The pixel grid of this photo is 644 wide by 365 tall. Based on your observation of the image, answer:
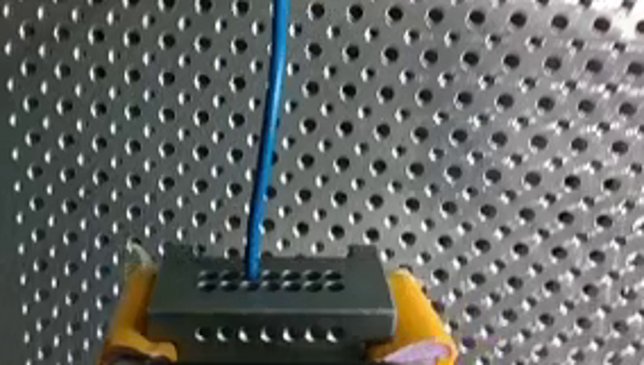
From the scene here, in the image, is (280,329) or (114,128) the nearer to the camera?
(280,329)

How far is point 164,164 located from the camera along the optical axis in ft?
1.267

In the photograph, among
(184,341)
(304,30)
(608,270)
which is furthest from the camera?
(608,270)

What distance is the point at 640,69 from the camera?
0.358 meters

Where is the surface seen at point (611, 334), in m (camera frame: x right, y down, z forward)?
(0.161, 0.085, 0.398)

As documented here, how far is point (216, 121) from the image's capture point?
0.377 metres

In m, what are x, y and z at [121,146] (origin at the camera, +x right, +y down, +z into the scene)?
(-0.115, -0.021, 0.384)

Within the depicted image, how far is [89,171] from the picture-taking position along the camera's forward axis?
390 millimetres

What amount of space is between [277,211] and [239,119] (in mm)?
57

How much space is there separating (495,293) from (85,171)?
0.247 meters

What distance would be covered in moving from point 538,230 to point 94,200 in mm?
253

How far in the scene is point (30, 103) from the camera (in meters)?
0.384

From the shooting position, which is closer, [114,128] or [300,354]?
[300,354]

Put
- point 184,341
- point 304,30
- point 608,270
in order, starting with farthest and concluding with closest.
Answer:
point 608,270 > point 304,30 > point 184,341

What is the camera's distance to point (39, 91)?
378 millimetres

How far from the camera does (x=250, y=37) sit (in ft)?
1.192

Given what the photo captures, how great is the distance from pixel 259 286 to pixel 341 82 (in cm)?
26.4

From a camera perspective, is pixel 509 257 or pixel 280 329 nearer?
pixel 280 329

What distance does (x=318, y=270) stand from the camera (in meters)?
0.119

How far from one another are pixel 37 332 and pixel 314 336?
1.200 ft

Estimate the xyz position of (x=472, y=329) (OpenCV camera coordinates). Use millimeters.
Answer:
(86, 85, 403)

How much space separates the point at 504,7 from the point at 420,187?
101 mm

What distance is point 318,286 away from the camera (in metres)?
0.116
